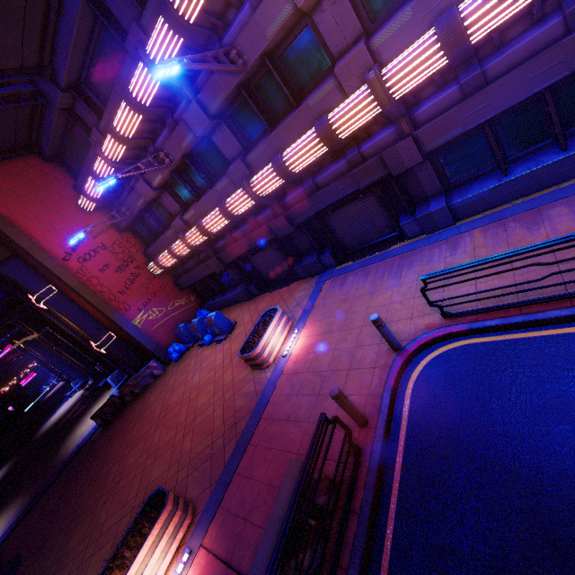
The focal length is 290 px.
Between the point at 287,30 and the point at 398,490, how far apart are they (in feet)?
34.7

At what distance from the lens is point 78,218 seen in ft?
49.7

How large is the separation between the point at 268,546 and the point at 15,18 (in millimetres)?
15164

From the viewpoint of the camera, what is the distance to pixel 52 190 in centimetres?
1466

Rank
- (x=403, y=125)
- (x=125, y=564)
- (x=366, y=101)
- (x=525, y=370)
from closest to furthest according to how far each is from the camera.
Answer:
(x=525, y=370) < (x=125, y=564) < (x=366, y=101) < (x=403, y=125)

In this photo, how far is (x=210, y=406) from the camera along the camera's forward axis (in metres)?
9.97

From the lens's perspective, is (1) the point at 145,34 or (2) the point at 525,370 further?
(1) the point at 145,34

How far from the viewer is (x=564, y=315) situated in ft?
15.8

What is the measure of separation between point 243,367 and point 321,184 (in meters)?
7.09

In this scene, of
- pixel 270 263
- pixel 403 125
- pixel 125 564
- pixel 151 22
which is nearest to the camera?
pixel 125 564

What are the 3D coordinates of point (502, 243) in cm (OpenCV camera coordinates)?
(517, -105, 691)

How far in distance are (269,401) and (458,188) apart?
835 centimetres

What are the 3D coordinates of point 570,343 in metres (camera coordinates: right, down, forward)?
(4.56, 0.91, 4.64)

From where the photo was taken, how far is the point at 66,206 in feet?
48.9

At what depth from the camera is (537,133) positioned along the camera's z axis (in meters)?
7.25

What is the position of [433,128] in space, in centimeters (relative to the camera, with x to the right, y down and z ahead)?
(378, -410, 744)

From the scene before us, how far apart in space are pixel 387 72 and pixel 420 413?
7.45m

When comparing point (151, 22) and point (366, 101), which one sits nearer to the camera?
point (366, 101)

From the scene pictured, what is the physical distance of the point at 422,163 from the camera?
8.45 metres

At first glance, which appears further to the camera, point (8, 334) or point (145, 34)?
point (8, 334)

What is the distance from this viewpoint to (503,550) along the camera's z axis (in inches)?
137

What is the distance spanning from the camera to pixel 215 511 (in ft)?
21.1

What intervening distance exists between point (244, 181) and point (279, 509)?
30.3 feet
